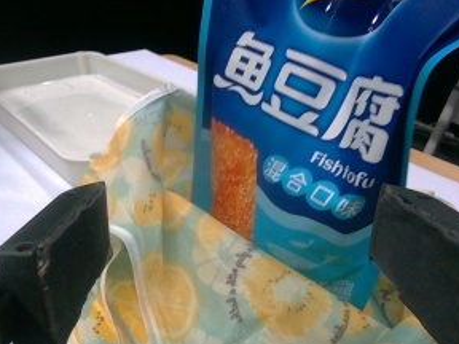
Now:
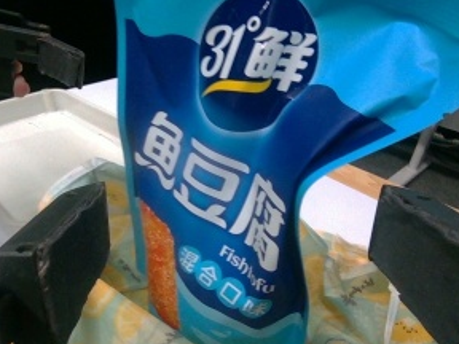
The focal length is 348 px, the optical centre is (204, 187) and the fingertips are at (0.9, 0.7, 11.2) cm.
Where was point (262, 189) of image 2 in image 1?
[366, 88]
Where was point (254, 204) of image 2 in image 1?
[352, 106]
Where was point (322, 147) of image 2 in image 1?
[447, 29]
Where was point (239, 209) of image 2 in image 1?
[334, 115]
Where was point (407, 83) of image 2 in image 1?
out of view
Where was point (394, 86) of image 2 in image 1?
out of view
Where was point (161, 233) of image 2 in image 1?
[241, 150]
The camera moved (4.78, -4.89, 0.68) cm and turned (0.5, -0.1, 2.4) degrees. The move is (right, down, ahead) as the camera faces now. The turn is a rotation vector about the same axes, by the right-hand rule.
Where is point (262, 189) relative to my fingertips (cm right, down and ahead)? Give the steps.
Same point in image 1: (366, 88)
Lens distortion: small
Corrected for the turn = (366, 88) rotated by (-0.5, 0.1, -2.4) degrees = (362, 85)
Disparity in y = 85 - 189 = -104 px
Pixels from centre = 85 - 187 = -102 px
Depth = (focal length * move down - pixels from centre * move ahead) / disparity = (348 * (-4.89) - (-102) * 0.68) / (-104) = (-1701.72 - (-69.36)) / (-104) = -1632.36 / (-104) = 15.7 cm
Right of the camera = (x - centre x) * depth / focal length = (262 - 204) * 15.7 / 348 = 2.6 cm
Down from the camera = (y - centre y) * depth / focal length = (189 - 187) * 15.7 / 348 = 0.1 cm
From the fingertips = (right, down, depth) - fingertips = (2.6, 0.1, 15.7) - (0.9, 0.7, 11.2) = (1.7, -0.6, 4.5) cm
Would the fingertips close on that exact spot? no
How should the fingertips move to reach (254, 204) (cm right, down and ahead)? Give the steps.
Same point in image 1: (352, 106)
Lens distortion: small
Corrected for the turn = (352, 106) rotated by (-0.5, 0.1, -2.4) degrees = (349, 103)
Disparity in y = 103 - 204 = -101 px
Pixels from centre = 103 - 187 = -84 px
Depth = (focal length * move down - pixels from centre * move ahead) / disparity = (348 * (-4.89) - (-84) * 0.68) / (-101) = (-1701.72 - (-57.12)) / (-101) = -1644.6 / (-101) = 16.3 cm
Right of the camera = (x - centre x) * depth / focal length = (254 - 204) * 16.3 / 348 = 2.3 cm
Down from the camera = (y - centre y) * depth / focal length = (204 - 187) * 16.3 / 348 = 0.8 cm
From the fingertips = (right, down, depth) - fingertips = (2.3, 0.8, 16.3) - (0.9, 0.7, 11.2) = (1.4, 0.1, 5.1) cm
Would the fingertips close on that exact spot? no
